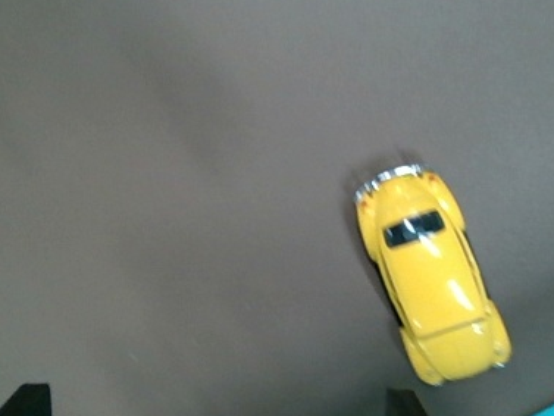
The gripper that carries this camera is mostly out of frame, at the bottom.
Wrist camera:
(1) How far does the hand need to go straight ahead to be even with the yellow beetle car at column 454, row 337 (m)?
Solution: 0.096 m
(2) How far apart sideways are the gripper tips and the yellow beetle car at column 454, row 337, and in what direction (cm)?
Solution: 10.1 cm right
